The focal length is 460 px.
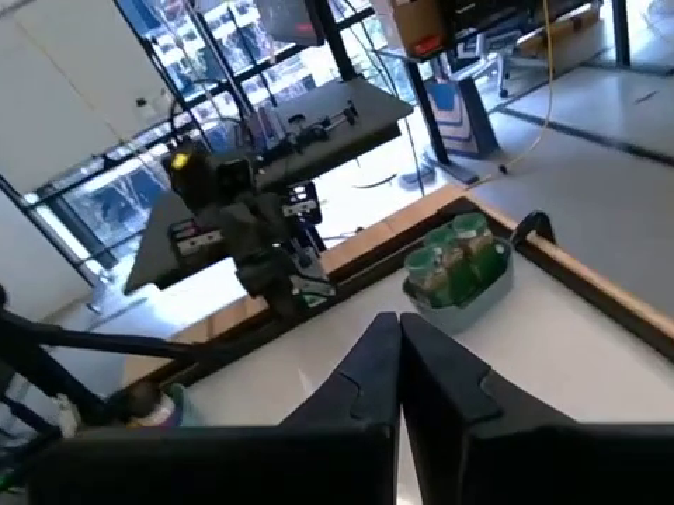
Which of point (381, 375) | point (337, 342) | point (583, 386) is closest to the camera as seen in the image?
point (381, 375)

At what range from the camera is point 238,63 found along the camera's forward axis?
3306 millimetres

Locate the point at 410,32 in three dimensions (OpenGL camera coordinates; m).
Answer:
(0.374, 1.111, -2.279)

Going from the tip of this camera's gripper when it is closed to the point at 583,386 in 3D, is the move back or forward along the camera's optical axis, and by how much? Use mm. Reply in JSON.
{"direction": "forward", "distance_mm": 374}

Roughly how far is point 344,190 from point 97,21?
1.849 metres

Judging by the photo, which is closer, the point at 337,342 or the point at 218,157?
the point at 218,157

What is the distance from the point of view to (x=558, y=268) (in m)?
0.621

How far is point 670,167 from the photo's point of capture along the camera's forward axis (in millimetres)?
2048

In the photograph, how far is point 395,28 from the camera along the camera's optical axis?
2308 mm

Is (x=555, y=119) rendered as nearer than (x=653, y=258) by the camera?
No

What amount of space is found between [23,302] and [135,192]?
111.2cm

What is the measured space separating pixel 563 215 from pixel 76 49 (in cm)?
298.4

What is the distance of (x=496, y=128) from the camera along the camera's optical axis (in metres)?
3.148

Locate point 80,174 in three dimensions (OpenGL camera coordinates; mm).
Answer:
(-1780, 543, -3244)

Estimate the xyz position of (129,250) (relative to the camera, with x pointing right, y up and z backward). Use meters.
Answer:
(-1.581, 0.016, -3.557)

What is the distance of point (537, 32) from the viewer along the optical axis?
12.159 ft

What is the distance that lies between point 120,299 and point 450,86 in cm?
265.5

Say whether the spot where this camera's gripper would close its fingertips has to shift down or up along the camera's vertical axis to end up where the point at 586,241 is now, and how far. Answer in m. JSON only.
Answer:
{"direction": "up", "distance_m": 0.064}

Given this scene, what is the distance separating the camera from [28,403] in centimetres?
239.0

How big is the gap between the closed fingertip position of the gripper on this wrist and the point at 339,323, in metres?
0.650

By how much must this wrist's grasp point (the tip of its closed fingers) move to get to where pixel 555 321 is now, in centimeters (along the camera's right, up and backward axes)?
(26.2, -7.0, -45.7)

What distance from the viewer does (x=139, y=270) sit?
3.714 ft

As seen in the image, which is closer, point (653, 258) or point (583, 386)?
point (583, 386)

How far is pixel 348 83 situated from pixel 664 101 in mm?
2202

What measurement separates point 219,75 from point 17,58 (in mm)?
1188

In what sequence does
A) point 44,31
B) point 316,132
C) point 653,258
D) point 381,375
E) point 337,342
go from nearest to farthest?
point 381,375 → point 337,342 → point 316,132 → point 653,258 → point 44,31

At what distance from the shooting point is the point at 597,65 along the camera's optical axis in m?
3.278
